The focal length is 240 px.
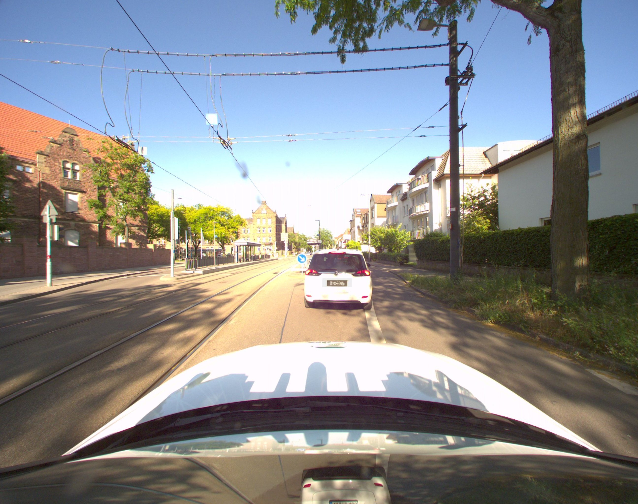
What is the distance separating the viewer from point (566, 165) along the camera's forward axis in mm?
4537

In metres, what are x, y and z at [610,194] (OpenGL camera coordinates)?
(12.71, 2.45, -10.57)

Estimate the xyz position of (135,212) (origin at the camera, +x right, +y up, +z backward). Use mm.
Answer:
(-25117, 5004, -31936)

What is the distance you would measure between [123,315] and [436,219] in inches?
1002

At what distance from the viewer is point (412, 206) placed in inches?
1180

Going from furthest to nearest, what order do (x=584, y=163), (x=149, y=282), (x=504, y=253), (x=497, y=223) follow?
(x=497, y=223) → (x=149, y=282) → (x=504, y=253) → (x=584, y=163)

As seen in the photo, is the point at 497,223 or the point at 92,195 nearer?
the point at 497,223

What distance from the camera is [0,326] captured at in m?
5.51

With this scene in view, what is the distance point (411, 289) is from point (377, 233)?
24.7 metres

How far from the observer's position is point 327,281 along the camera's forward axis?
5.96 meters

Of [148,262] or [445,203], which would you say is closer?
[445,203]

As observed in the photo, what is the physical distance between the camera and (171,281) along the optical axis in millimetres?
13480

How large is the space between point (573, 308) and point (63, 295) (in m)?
15.7

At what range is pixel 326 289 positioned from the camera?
5.96m

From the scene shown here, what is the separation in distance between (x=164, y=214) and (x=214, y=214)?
12.2 metres

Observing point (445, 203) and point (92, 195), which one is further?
point (92, 195)

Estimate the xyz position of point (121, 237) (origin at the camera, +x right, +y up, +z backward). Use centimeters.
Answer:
(-2720, 169, -3218)

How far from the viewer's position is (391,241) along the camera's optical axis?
92.0 feet

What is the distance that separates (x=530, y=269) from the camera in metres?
6.04

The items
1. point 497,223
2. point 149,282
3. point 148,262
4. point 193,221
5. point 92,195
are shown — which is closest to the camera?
point 149,282

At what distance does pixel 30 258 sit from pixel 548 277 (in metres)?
25.8

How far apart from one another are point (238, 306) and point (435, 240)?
13708mm

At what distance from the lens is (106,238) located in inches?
1341
